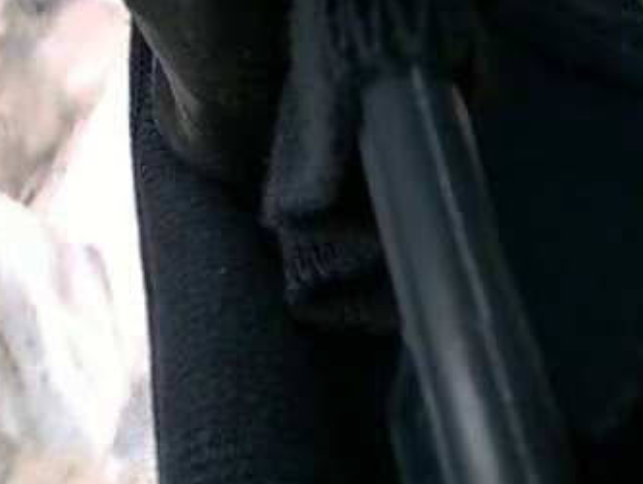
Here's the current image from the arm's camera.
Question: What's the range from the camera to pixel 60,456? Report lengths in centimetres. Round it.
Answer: 104 cm

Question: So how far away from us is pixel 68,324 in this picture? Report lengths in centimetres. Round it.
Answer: 104 cm

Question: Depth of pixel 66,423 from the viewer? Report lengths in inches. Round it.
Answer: 41 in

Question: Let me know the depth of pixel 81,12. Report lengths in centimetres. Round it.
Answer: 102 cm

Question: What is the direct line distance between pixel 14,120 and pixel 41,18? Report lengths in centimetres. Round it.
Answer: 15 cm

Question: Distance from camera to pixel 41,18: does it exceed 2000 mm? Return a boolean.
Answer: false

